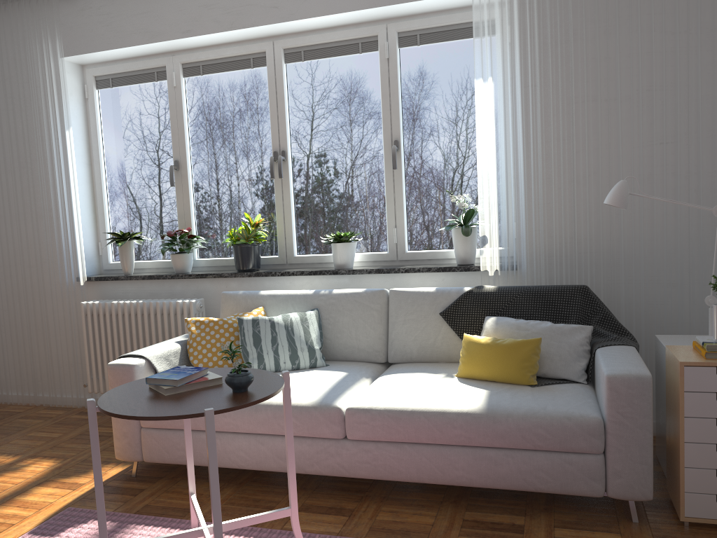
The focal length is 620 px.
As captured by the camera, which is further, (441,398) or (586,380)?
(586,380)

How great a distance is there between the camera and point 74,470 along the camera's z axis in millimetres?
3252

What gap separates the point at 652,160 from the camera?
3168 mm

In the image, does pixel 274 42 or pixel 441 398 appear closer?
pixel 441 398

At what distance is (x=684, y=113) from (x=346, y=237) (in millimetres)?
1911

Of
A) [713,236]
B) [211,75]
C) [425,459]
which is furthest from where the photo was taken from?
[211,75]

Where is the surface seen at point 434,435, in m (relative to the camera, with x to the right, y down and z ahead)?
(0.31, 0.64, 2.55)

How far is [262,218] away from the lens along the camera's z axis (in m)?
4.22

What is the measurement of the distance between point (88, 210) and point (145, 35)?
131 centimetres

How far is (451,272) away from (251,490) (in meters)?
1.63

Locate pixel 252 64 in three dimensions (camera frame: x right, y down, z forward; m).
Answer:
(-0.70, -1.42, 4.11)

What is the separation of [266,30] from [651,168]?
2.41m

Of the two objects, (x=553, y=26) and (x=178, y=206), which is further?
(x=178, y=206)

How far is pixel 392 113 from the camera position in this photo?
3.84m

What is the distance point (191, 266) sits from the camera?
13.9 feet

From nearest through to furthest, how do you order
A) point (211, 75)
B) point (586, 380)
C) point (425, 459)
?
point (425, 459), point (586, 380), point (211, 75)

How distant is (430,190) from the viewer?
386 cm

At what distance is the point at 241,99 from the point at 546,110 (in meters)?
2.02

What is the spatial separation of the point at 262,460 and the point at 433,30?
8.69 feet

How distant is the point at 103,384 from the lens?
4.18m

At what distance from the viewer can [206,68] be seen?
4.21 metres

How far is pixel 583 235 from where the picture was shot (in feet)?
10.8

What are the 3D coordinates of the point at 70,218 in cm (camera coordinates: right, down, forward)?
(-199, -42, 428)
